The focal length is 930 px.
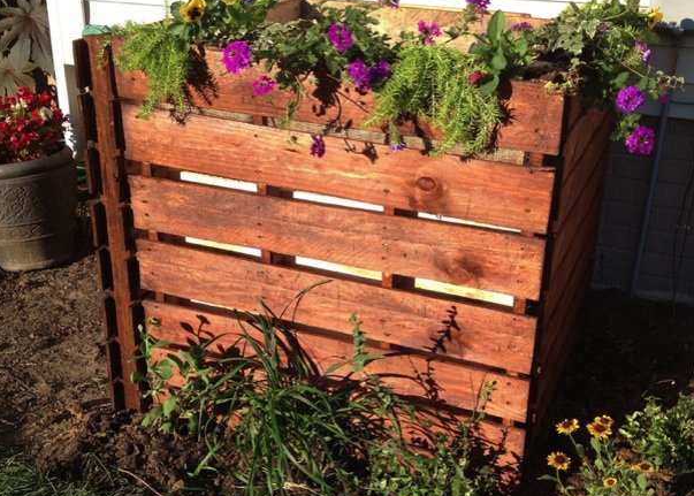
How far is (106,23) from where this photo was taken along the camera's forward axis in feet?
17.8

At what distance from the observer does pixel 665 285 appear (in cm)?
477

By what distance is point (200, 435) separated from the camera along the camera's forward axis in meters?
3.66

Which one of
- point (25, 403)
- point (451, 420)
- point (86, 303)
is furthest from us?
point (86, 303)

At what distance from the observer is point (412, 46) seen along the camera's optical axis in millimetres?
2918

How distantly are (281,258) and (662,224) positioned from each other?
7.29ft

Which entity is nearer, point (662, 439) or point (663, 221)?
point (662, 439)

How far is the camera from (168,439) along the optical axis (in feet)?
12.1

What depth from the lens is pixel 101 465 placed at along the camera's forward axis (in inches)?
140

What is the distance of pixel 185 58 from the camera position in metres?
3.10

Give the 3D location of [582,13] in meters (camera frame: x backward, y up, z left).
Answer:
(-3.24, 0.82, -0.82)

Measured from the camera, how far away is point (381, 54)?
114 inches

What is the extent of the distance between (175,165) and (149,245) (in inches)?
14.7

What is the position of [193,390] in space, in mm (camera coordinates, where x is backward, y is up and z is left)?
(-3523, -538, 577)

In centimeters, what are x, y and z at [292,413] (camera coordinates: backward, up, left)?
(-323, -57, 19)

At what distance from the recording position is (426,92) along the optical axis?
9.28ft

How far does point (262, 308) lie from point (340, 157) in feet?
2.32

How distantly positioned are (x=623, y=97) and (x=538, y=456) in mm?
1424

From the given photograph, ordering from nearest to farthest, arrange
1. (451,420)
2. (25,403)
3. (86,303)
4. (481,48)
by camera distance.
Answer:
(481,48) → (451,420) → (25,403) → (86,303)

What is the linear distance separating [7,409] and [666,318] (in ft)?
10.3

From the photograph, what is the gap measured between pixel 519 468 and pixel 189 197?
4.98 ft

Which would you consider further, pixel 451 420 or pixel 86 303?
pixel 86 303

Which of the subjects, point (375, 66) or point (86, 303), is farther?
point (86, 303)
